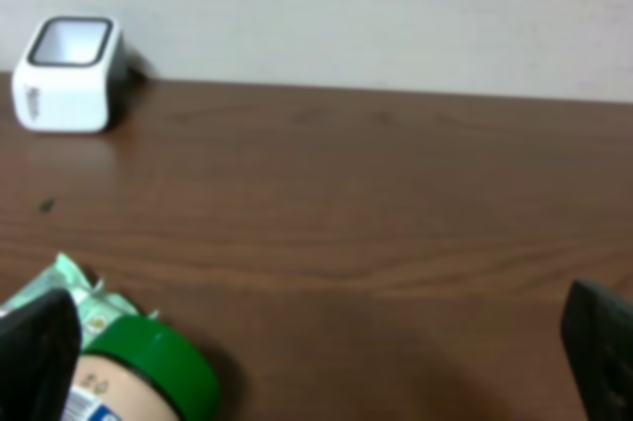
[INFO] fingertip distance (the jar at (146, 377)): 5.3 inches
